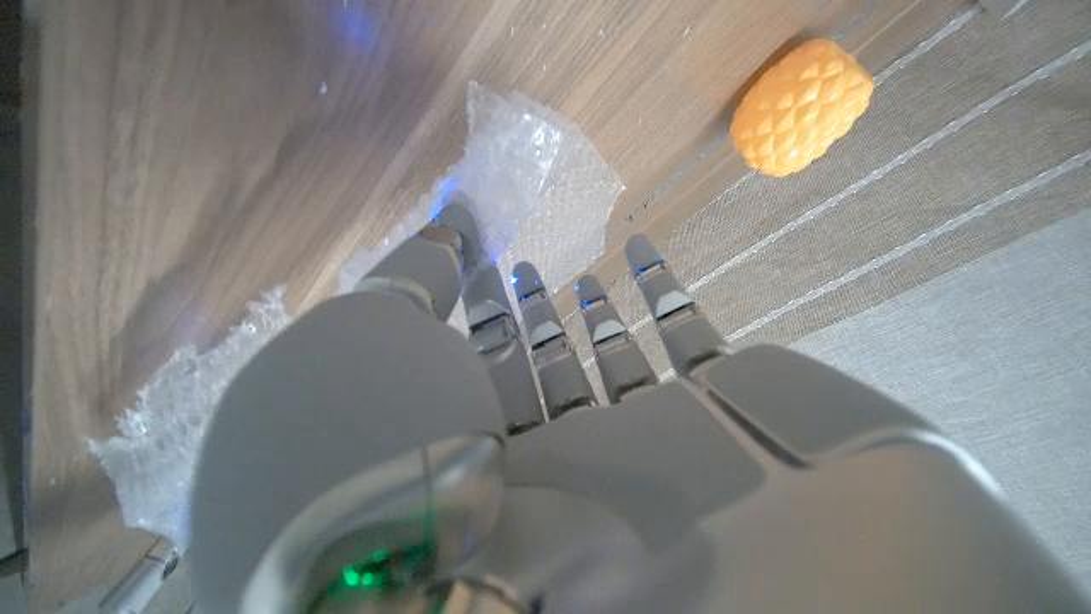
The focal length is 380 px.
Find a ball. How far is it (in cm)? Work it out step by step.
Position in the image: (802, 104)
Edge pixels: (765, 71), (832, 144)
Span in the image = √((832 - 765)² + (144 - 71)²) = 99 px
Real span ≈ 8.0 cm
Depth = focal length × real span / span in the image = 380 × 8.0 / 99 = 30.7 cm
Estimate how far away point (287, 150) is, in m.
0.156
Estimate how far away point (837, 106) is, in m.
0.301
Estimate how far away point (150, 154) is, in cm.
13.0
